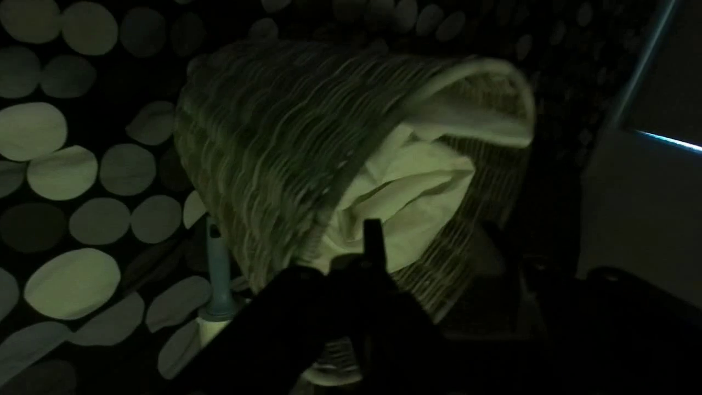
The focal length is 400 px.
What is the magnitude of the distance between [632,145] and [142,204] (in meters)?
1.186

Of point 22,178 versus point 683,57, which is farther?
point 683,57

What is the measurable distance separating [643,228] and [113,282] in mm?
1181

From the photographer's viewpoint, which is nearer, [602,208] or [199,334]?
[199,334]

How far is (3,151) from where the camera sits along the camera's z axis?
34.3 cm

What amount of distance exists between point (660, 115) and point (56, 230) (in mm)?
1296

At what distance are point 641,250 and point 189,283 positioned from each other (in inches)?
42.94

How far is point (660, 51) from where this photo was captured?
1055 millimetres

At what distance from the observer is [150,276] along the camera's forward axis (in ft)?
1.577

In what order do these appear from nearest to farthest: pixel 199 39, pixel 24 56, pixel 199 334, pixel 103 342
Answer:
pixel 24 56
pixel 199 39
pixel 103 342
pixel 199 334

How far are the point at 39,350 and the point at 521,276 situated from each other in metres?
0.522

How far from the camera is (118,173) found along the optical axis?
409 mm

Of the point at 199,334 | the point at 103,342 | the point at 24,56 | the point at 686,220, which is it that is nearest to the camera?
the point at 24,56

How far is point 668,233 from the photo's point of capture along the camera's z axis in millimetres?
1004

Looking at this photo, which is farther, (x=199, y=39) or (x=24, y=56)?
(x=199, y=39)

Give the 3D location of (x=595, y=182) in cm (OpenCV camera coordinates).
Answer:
(68.6, -4.7, 114.2)

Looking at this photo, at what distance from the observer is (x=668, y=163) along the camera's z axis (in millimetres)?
1020

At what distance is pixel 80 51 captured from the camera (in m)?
0.347

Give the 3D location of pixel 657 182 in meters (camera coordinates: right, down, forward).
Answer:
(0.779, -0.043, 1.032)

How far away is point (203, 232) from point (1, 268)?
7.49 inches

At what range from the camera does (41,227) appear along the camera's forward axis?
1.268 feet

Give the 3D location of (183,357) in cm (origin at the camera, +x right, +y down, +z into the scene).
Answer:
(-23.9, 22.3, 56.4)

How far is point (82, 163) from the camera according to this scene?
385 millimetres
